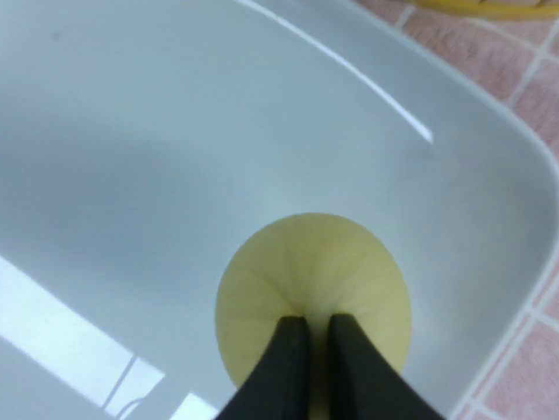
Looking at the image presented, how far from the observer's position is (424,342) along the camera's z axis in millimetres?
184

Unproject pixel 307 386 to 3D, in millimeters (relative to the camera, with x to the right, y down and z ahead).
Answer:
(5, 34, 101)

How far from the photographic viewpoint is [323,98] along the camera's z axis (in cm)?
19.9

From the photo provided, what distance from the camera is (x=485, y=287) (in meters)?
0.19

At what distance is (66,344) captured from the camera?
0.719 ft

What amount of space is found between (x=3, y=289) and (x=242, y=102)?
12.8 cm

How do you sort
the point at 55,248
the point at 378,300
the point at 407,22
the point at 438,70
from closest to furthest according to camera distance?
the point at 378,300, the point at 438,70, the point at 407,22, the point at 55,248

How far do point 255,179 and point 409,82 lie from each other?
2.64 inches

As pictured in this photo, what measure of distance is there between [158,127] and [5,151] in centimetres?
6.9

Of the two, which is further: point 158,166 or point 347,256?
point 158,166

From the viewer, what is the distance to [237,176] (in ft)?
0.68

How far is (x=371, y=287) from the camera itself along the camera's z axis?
127 mm

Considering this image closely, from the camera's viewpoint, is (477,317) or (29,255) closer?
(477,317)

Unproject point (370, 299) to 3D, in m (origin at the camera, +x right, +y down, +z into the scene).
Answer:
(0.022, 0.022, 0.126)

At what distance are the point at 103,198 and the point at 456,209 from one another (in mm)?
138

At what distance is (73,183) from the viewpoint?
220mm

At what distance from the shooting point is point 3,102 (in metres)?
0.22

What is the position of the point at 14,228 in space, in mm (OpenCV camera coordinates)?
(-111, 8, 226)

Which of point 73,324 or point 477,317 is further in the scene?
point 73,324

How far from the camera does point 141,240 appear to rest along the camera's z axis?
0.699 feet

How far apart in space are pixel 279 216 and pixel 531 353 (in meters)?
0.11

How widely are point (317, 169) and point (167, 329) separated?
87 mm

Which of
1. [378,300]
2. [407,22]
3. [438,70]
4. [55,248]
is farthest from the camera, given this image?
[55,248]
